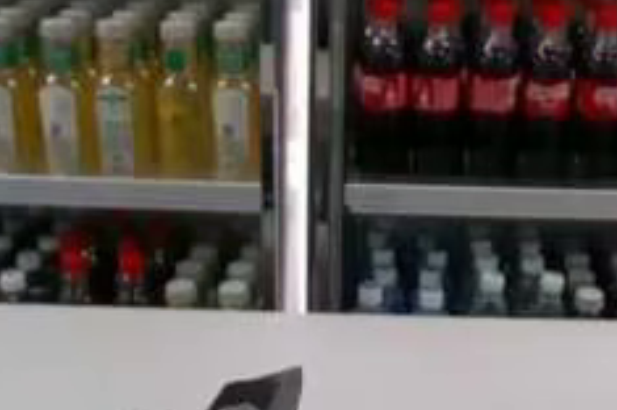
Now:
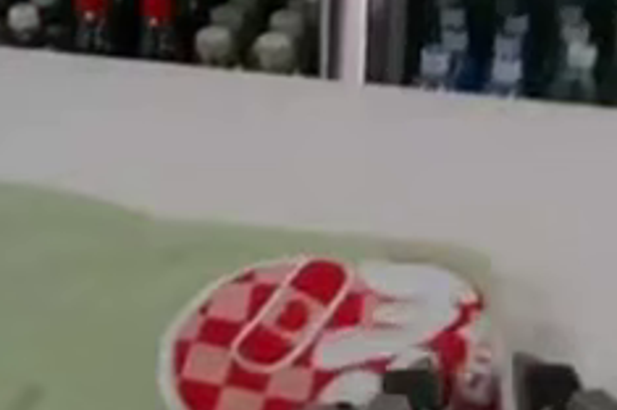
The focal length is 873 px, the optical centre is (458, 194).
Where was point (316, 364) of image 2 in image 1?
out of view
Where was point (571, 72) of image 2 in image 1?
[485, 296]
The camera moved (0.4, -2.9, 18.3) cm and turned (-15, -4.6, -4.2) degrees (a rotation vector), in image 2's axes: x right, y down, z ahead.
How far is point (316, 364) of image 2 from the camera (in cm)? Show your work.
In image 1: out of view, so can't triangulate
Depth by eye: about 23.7 cm
